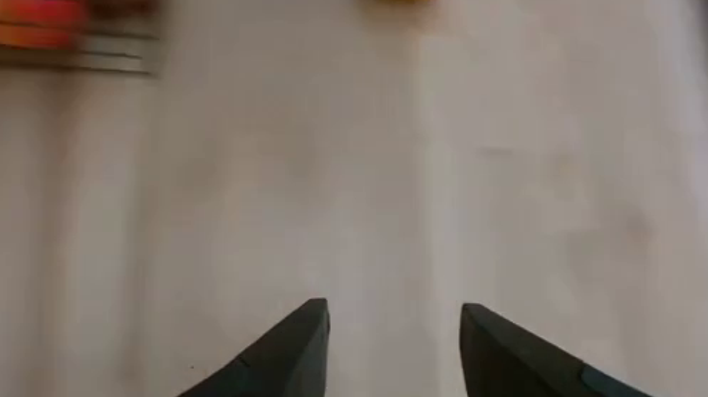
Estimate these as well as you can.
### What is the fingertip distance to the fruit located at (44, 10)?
It's 34.6 cm.

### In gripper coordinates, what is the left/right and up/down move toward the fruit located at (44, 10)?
Move the gripper 22.3 cm to the left and 9.3 cm up.

